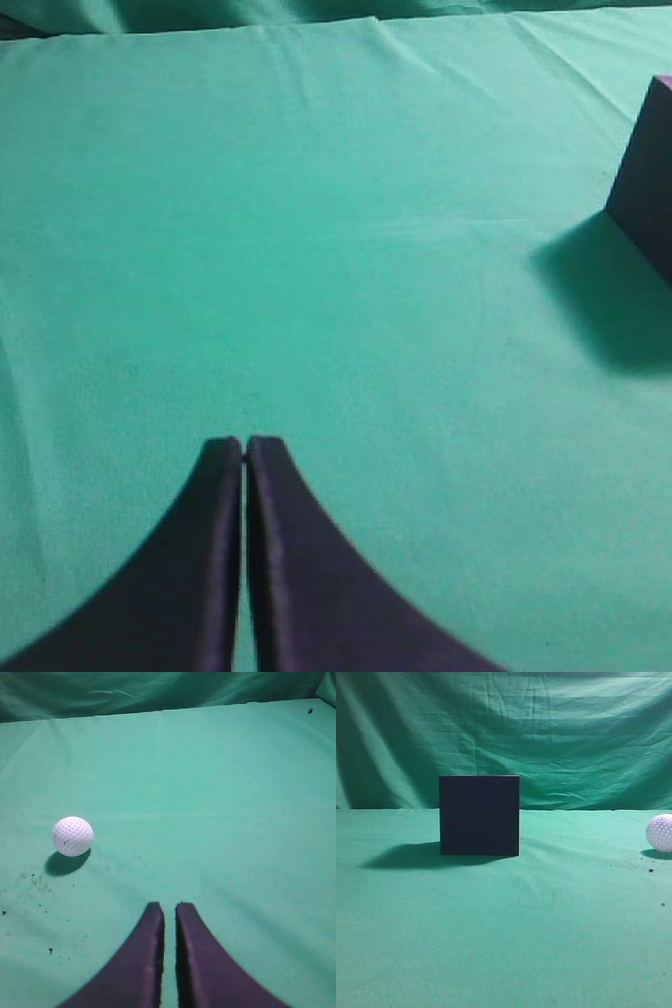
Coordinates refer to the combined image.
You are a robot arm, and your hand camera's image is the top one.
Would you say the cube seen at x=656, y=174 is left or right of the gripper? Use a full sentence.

The cube seen at x=656, y=174 is positioned to the gripper's right.

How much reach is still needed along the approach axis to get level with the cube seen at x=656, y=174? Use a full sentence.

For the fingertips to be even with the cube seen at x=656, y=174, the arm must advance 248 mm.

